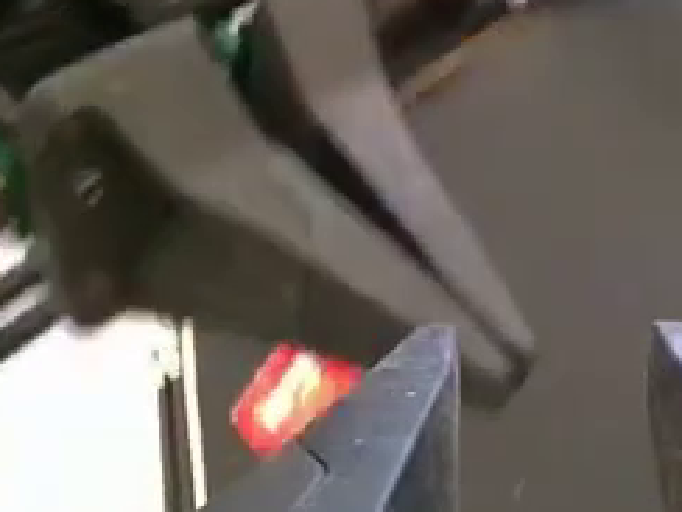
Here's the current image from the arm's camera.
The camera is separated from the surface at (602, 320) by 17.0in.
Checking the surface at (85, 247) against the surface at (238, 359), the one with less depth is the surface at (85, 247).
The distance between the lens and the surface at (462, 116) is 22.3in.
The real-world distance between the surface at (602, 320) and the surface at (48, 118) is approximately 13.6in.
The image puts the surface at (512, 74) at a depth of 21.9in.
